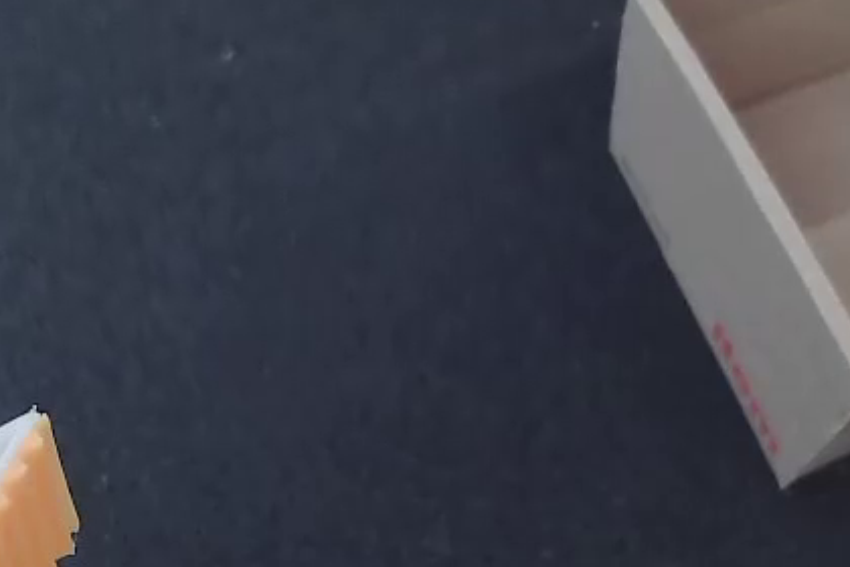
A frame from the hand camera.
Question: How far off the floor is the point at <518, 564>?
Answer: Its height is 0.0 inches.

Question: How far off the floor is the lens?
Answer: It's 12.6 inches up.

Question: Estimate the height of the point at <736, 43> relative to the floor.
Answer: Its height is 1.8 inches.

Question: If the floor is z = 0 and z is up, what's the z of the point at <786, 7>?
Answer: Its height is 2.2 inches.

